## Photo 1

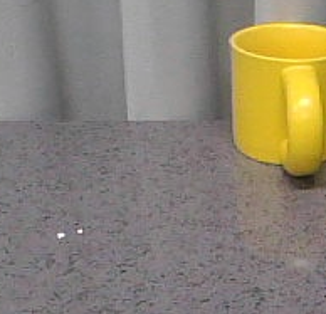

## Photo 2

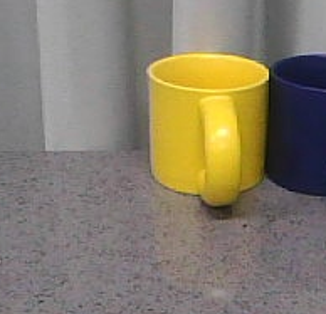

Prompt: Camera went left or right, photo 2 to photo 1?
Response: left

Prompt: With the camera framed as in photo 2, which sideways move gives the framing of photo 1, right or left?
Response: left

